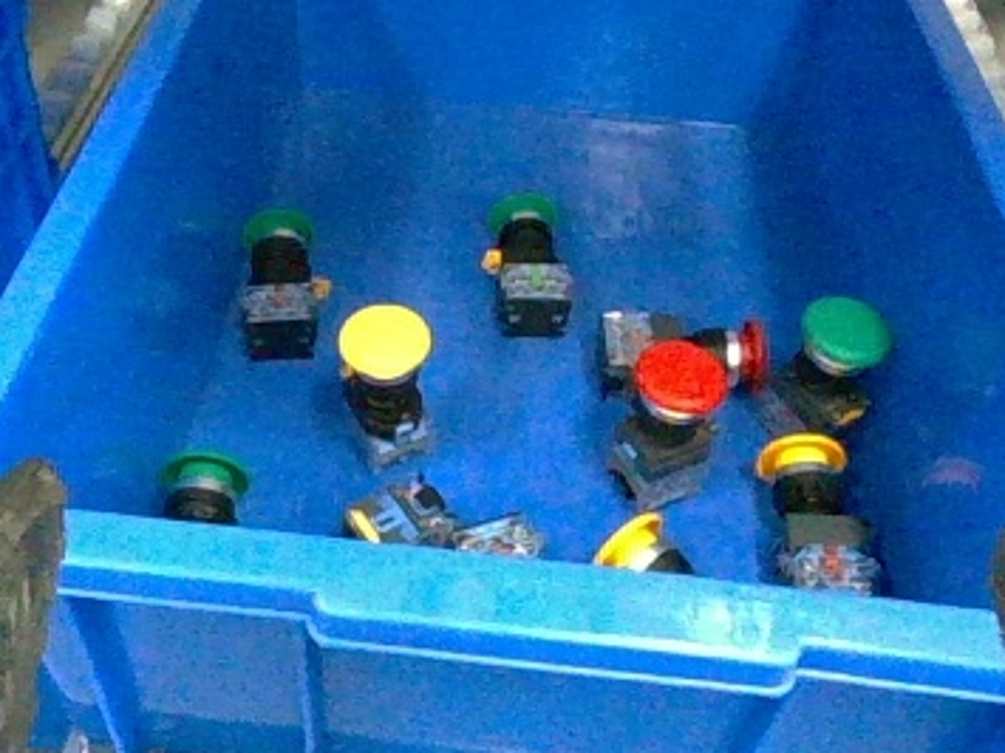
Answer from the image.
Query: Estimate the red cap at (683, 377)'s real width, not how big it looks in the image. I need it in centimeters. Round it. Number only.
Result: 4
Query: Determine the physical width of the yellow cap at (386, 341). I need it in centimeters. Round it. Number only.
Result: 4
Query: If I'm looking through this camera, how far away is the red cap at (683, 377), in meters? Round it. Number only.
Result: 0.48
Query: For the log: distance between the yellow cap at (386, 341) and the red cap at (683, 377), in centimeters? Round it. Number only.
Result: 13
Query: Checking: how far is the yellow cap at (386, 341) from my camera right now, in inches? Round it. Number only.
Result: 20
